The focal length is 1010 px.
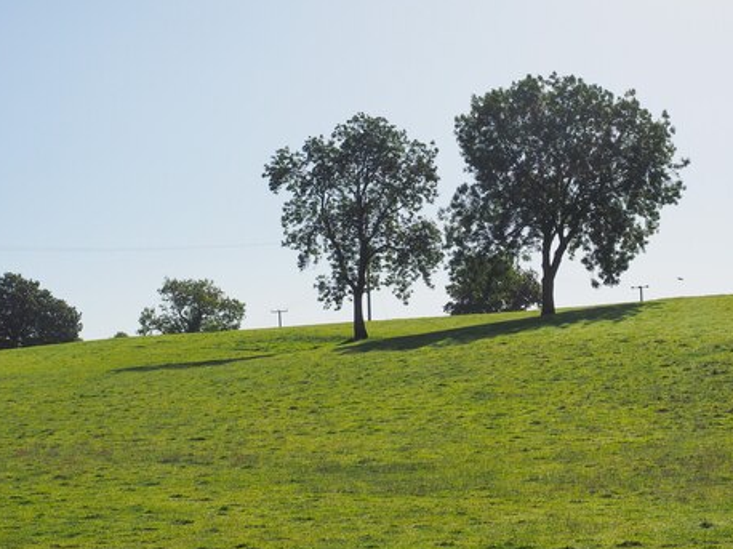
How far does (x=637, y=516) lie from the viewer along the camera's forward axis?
77.3 feet

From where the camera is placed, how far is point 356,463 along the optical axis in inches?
1369

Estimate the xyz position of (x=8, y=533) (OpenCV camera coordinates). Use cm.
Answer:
(-888, 644, 2521)

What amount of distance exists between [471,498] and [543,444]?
31.5 feet

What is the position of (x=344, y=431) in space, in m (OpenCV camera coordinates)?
(-0.89, 6.50, 41.94)

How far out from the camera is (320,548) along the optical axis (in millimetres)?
22040

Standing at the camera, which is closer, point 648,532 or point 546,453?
point 648,532

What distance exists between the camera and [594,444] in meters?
36.0

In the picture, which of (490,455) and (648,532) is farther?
(490,455)

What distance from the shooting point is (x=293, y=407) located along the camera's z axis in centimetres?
4889

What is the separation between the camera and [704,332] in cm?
6160

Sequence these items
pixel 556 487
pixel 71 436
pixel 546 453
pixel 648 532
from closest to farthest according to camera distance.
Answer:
pixel 648 532 < pixel 556 487 < pixel 546 453 < pixel 71 436

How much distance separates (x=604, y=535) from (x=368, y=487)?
33.3 feet

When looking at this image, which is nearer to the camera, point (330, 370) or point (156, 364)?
point (330, 370)

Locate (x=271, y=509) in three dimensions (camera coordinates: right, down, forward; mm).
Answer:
(-2578, 6374, 27417)

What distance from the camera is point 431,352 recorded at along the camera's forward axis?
211 ft

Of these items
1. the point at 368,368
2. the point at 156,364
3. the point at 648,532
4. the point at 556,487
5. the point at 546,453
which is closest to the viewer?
the point at 648,532

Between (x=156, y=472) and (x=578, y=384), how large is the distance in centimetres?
2247

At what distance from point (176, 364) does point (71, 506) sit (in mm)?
43937

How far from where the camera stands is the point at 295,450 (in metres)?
38.0

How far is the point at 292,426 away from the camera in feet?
144

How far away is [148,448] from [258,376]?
2006 cm

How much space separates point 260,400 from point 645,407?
757 inches
